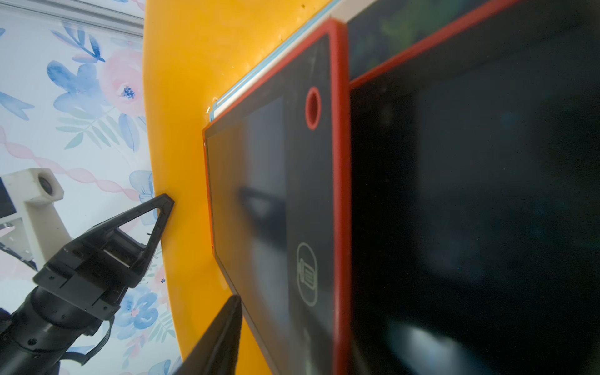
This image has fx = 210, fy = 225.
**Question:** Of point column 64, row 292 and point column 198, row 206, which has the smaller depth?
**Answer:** point column 64, row 292

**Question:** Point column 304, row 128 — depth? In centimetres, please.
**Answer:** approximately 6.5 cm

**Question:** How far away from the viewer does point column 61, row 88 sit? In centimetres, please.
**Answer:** approximately 48.3 cm

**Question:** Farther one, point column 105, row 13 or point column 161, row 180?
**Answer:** point column 105, row 13

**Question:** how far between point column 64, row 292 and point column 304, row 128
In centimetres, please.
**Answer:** approximately 25.3 cm

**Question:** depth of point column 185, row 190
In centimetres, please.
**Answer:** approximately 25.4 cm

